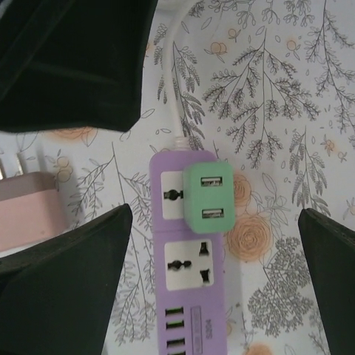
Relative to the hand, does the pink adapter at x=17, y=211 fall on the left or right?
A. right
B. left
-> B.
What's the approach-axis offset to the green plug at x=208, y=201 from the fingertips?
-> 0.013 m
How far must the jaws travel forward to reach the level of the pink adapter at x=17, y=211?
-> 0.021 m
